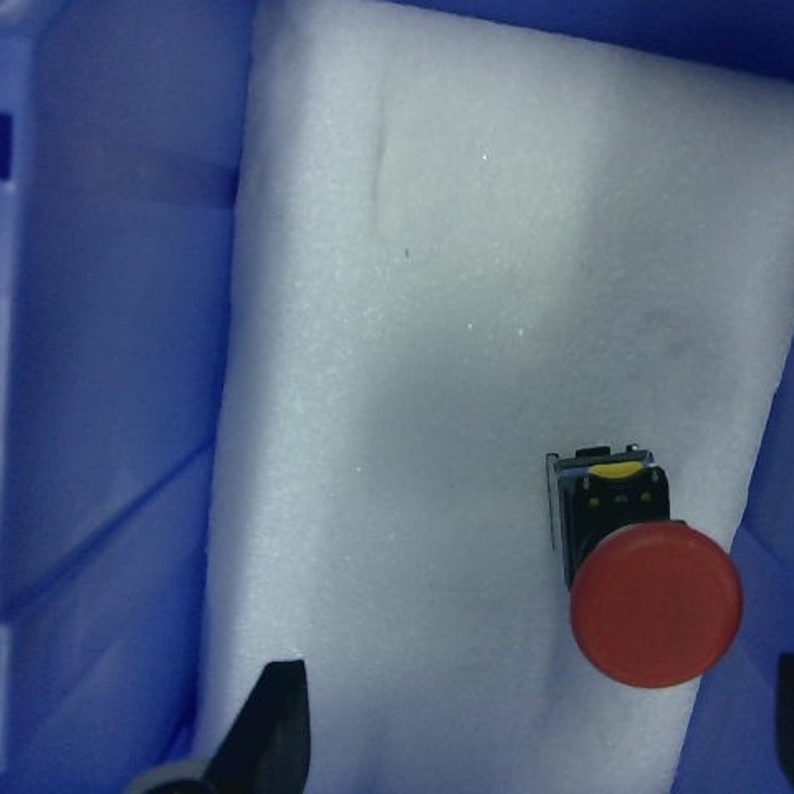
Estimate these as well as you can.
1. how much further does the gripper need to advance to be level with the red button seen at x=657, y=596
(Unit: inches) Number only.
0.3
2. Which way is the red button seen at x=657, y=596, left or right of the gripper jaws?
right
